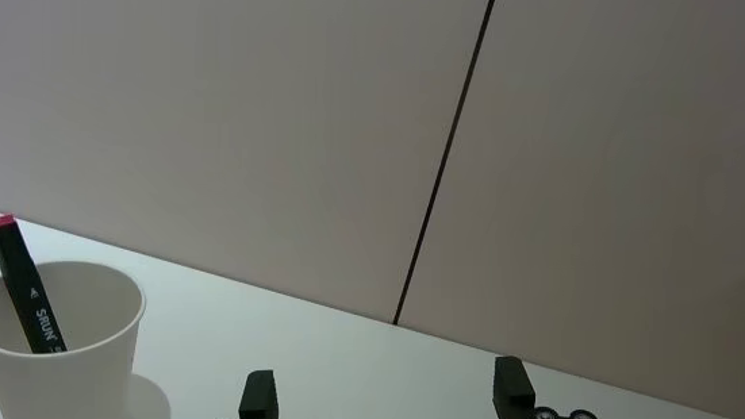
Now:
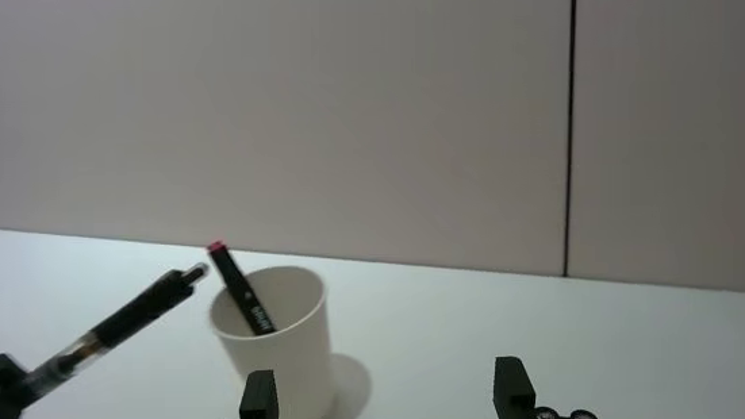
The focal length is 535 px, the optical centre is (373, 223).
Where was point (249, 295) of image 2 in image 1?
[35, 292]
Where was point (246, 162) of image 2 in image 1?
[63, 120]
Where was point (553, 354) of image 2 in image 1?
[375, 406]
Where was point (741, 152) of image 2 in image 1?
[576, 241]
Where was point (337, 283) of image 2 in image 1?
[147, 286]
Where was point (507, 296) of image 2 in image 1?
[336, 335]
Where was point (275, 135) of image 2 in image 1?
[110, 99]
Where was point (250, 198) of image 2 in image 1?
[57, 163]
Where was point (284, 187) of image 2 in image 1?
[106, 161]
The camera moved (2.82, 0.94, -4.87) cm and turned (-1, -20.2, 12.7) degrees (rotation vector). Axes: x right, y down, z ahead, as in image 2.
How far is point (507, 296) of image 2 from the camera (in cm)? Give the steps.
In image 1: (336, 335)
Lens distortion: small
With the camera's turn undone = (336, 335) rotated by (1, 20.2, -12.7) degrees = (553, 314)
Parallax in x = 553 - 507 = 46 px
Pixels from centre = 553 - 373 = 180 px
Depth = (focal length × move right - pixels from centre × move ahead) / parallax = (535 × 2.82 - 180 × (-4.87)) / 46 = (1508.7 - (-876.6)) / 46 = 2385.3 / 46 = 51.9 cm
